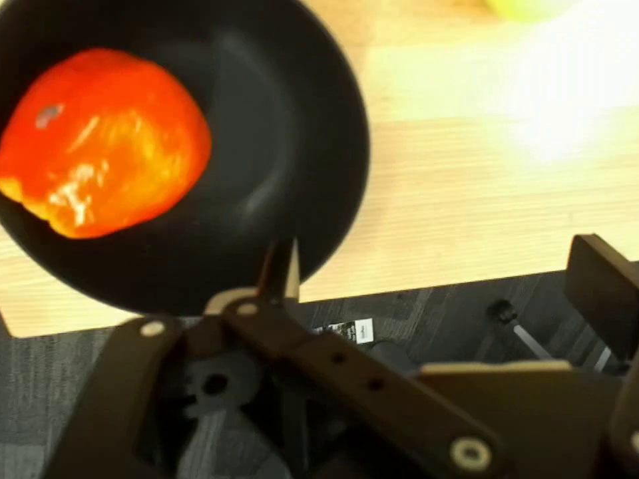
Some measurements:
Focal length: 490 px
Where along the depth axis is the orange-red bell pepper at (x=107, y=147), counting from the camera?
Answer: It's 214 mm away.
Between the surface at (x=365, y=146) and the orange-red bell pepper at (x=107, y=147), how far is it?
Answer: Approximately 112 mm.
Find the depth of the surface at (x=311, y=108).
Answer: 265 mm or so.
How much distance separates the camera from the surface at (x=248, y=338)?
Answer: That's 103 mm.
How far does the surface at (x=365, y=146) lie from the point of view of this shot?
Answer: That's 229 mm.
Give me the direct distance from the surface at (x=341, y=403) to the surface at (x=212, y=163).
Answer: Just about 230 mm.
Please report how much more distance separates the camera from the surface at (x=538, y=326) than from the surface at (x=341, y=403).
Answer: It's 1321 mm deeper.
